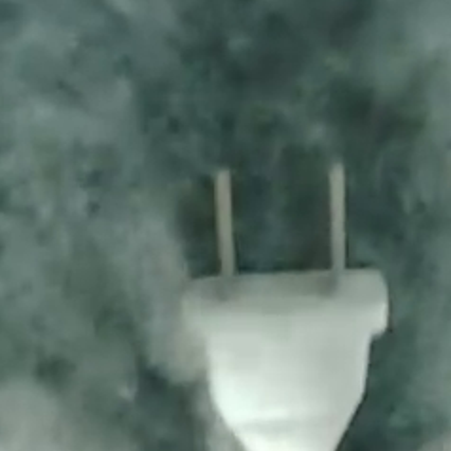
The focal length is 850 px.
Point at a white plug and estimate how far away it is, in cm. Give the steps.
Pixel: (285, 338)
Edge pixels: (210, 390), (369, 340)
Size in pixels = sqrt((369 - 210)**2 + (390 - 340)**2) = 167 px
True size ~ 1.9 cm
Depth = focal length * true size / size in pixels = 850 * 1.9 / 167 = 9.7 cm
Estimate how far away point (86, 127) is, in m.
0.099
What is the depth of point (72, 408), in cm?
11.4
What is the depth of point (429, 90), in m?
0.097
